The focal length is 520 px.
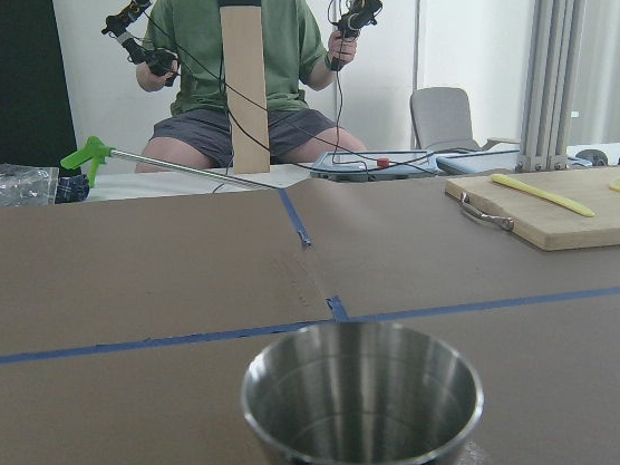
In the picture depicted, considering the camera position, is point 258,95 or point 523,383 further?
point 258,95

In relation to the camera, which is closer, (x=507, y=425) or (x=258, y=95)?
(x=507, y=425)

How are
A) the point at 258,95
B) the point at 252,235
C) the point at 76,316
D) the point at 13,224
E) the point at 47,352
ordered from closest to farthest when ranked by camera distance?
the point at 47,352, the point at 76,316, the point at 252,235, the point at 13,224, the point at 258,95

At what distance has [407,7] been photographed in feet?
8.472

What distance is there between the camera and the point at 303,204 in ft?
2.160

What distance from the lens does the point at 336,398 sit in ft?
0.698

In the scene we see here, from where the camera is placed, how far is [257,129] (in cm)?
129.5

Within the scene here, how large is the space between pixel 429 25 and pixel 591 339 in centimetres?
258.4

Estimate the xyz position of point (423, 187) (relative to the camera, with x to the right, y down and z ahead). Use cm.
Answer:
(15.7, -6.2, 71.7)

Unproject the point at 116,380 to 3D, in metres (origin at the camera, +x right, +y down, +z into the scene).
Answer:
(-0.115, 0.089, 0.310)

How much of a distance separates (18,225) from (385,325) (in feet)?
1.802

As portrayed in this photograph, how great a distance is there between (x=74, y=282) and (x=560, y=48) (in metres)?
0.680

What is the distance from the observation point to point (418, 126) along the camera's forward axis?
7.528 ft

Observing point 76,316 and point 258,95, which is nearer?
point 76,316

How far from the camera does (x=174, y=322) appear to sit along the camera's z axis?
0.377m

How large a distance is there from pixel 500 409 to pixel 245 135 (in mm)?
1107

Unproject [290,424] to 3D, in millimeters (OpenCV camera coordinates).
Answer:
(-8, 74, 201)

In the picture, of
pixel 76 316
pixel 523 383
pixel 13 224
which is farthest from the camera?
pixel 13 224

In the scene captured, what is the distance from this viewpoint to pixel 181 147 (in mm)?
1475

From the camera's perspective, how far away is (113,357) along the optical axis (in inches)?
13.16

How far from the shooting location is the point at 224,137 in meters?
1.617

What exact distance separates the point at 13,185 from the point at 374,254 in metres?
0.757

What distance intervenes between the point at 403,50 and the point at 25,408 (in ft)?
8.684
